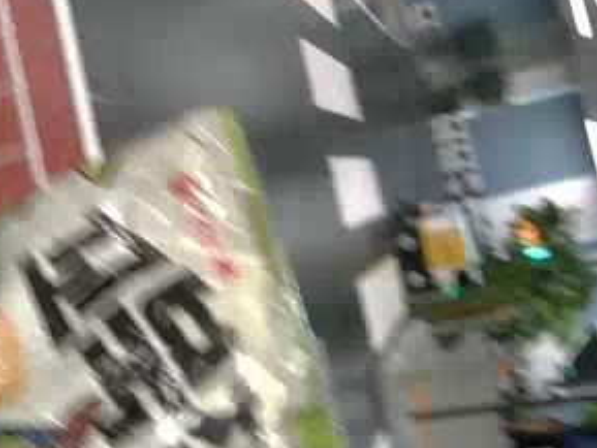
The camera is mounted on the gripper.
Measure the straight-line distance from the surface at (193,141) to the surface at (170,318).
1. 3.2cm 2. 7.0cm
2. 7.0cm
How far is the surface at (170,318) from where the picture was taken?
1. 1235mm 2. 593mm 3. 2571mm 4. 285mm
4. 285mm
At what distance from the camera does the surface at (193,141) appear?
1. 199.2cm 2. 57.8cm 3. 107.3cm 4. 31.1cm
4. 31.1cm
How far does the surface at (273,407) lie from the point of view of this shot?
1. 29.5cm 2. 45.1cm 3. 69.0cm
1. 29.5cm
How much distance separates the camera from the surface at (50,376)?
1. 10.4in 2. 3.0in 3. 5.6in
1. 10.4in
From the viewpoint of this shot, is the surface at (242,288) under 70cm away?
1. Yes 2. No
1. Yes
